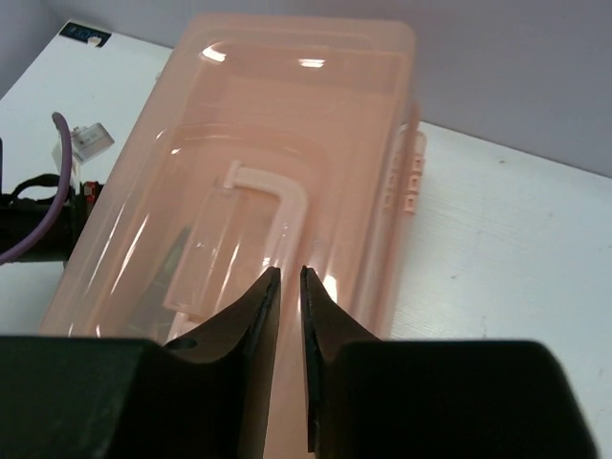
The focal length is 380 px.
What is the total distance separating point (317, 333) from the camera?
0.084m

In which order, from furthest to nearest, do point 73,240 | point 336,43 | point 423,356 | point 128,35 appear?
point 128,35 → point 73,240 → point 336,43 → point 423,356

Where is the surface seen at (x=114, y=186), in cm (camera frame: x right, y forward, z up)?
(-13.2, 25.6, 3.3)

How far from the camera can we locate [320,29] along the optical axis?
0.278 meters

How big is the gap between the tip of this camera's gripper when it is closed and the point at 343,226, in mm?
81

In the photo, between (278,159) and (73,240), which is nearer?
(278,159)

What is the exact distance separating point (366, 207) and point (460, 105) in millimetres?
279

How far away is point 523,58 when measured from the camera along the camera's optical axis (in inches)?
13.45

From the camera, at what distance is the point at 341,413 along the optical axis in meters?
0.039

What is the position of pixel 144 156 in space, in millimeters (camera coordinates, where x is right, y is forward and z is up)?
(-113, 262, 55)

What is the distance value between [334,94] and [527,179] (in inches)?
11.52

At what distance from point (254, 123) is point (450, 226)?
26.6cm

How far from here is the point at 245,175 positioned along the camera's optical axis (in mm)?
244

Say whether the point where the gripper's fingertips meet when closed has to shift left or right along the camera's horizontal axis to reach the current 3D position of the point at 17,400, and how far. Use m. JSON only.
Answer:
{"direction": "left", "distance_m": 0.018}

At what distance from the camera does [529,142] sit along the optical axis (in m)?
0.423

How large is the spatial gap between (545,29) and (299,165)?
0.825 feet

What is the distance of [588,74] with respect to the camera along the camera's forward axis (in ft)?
1.070

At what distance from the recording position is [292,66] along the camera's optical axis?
0.272 metres

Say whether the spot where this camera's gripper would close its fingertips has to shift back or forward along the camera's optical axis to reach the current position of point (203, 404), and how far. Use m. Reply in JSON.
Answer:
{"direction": "back", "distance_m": 0.097}

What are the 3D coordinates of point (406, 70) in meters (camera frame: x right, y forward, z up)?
(0.069, 0.257, 0.114)

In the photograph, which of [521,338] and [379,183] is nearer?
[379,183]

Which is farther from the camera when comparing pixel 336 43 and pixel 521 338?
pixel 521 338

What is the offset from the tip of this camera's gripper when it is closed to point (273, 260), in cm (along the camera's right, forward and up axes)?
(-1.3, 7.2, 0.2)

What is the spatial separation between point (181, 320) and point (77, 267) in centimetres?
8.5

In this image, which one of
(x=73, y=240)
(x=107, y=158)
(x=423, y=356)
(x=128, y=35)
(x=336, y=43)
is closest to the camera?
(x=423, y=356)

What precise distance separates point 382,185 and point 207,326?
0.163 meters

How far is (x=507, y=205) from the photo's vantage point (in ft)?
1.381
